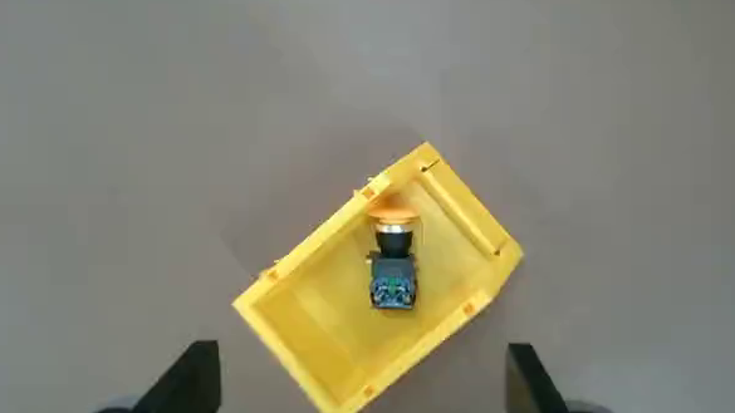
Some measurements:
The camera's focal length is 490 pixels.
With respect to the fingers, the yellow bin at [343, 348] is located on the left.
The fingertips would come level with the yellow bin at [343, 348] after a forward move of 238 mm.
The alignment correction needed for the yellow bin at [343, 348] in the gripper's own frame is 36 mm to the left and 112 mm down.
